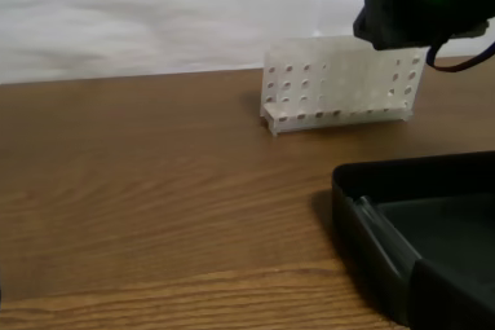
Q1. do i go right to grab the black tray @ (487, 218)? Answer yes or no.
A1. yes

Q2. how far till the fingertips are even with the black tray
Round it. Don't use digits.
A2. twenty-three centimetres

